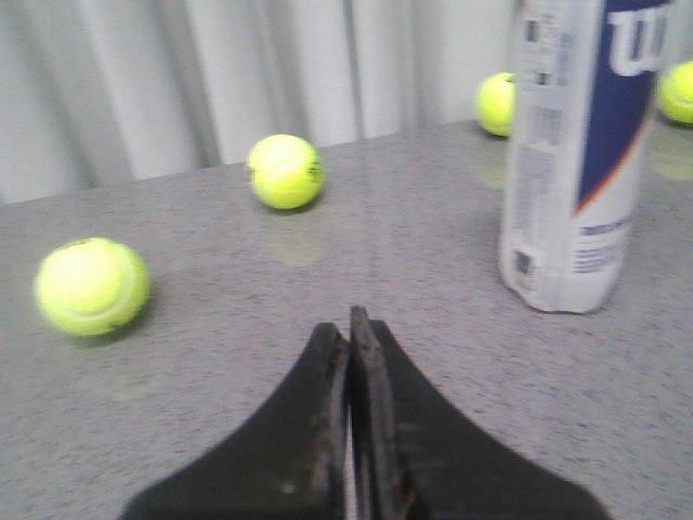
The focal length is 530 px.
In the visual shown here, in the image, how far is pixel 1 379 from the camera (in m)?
0.357

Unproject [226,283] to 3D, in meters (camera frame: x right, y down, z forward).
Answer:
(-0.095, 0.037, 0.420)

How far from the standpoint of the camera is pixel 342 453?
8.0 cm

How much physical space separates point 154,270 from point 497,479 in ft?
1.388

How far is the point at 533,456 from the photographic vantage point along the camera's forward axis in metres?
0.269

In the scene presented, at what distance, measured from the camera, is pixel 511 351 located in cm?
32.9

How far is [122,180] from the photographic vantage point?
23.48 inches

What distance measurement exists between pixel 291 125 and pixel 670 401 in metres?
0.462

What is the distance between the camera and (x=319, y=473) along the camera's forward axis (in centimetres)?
6.7

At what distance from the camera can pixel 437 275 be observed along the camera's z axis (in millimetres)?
398

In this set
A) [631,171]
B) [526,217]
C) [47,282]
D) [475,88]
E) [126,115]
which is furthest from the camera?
[475,88]

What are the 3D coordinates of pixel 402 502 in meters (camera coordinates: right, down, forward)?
(0.007, 0.034, 0.068)

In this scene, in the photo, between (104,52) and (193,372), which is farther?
(104,52)

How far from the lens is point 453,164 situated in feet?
1.800

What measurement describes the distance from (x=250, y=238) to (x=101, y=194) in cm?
21.7

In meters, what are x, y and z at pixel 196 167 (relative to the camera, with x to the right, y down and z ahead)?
(-0.171, -0.078, 0.605)

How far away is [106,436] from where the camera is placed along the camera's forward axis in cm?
31.0

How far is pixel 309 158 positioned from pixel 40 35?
0.930 feet

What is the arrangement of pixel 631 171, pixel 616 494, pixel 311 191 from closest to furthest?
pixel 616 494 → pixel 631 171 → pixel 311 191

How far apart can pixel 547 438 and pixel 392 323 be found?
0.120 m

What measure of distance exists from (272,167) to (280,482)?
41.6 cm

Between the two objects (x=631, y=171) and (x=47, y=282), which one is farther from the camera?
(x=47, y=282)
